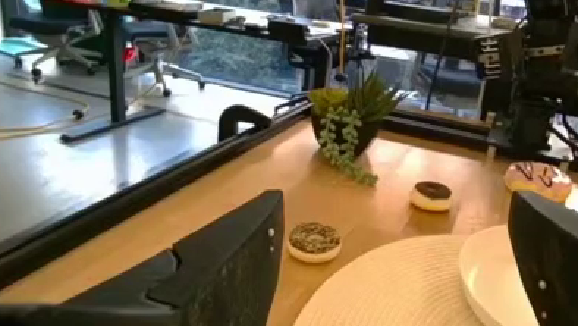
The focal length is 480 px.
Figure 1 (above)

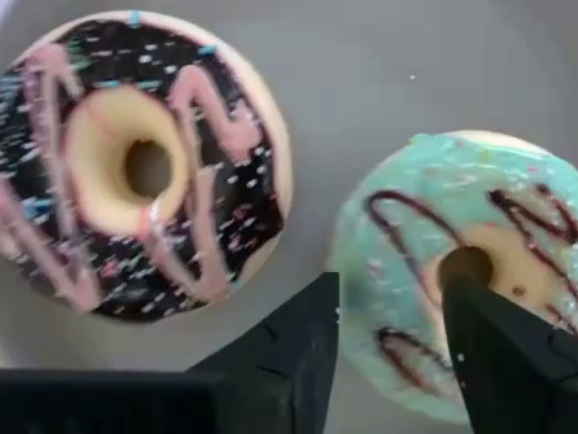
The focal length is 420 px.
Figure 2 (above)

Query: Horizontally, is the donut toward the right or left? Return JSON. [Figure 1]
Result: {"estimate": "right"}
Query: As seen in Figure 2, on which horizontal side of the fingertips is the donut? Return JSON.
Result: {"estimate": "left"}
